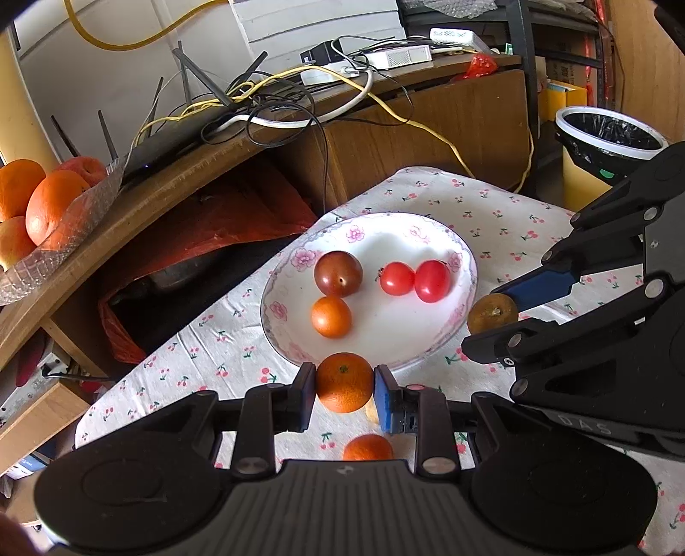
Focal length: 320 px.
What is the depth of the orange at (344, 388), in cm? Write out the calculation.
Real size ≈ 2.8 cm
Endpoints: (344, 353), (344, 413)
Apparent size = 413 − 353 = 60 px
Distance = focal length × real size ÷ apparent size = 320 × 2.8 ÷ 60 = 14.9 cm
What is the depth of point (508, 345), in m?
0.117
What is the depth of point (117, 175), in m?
0.257
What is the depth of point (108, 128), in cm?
43.1
